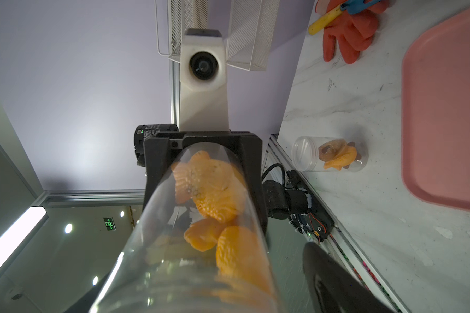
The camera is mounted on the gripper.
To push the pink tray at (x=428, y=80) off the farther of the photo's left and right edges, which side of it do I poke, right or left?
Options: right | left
right
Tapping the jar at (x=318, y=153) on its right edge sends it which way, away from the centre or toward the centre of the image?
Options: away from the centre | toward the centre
toward the centre
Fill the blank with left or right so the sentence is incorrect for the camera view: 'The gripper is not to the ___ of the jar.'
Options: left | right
left
